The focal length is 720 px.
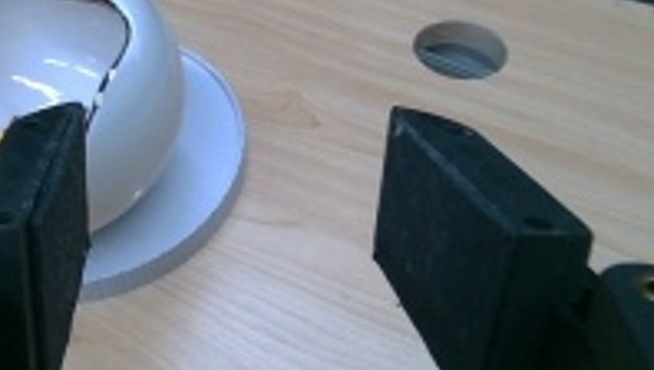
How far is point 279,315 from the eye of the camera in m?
0.305

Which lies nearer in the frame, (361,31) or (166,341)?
(166,341)

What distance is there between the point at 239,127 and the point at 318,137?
0.138ft

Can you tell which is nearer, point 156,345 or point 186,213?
point 156,345

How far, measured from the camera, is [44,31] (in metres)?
0.316

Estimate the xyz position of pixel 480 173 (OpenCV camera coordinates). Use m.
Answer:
(0.018, -0.002, 0.092)

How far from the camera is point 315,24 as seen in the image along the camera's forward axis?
0.427 metres

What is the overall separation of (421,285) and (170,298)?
0.223 m

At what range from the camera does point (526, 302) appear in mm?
83

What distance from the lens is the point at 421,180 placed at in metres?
0.100

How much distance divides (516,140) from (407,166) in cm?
28.6

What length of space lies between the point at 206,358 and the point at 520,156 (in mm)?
181

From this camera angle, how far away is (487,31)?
0.431 metres

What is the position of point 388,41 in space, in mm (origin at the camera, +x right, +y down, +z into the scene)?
(33, -82, 420)

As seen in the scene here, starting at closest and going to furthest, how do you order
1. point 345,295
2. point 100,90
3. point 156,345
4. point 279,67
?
point 100,90 → point 156,345 → point 345,295 → point 279,67

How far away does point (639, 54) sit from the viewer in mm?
423

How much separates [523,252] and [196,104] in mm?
297

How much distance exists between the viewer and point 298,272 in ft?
1.047

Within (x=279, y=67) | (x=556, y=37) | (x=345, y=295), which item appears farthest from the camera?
(x=556, y=37)

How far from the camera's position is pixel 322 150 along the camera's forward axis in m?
0.365

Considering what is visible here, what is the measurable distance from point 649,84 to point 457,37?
0.327 ft

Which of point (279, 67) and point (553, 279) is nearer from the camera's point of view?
point (553, 279)

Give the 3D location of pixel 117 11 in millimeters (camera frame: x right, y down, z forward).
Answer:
(-77, -65, 256)
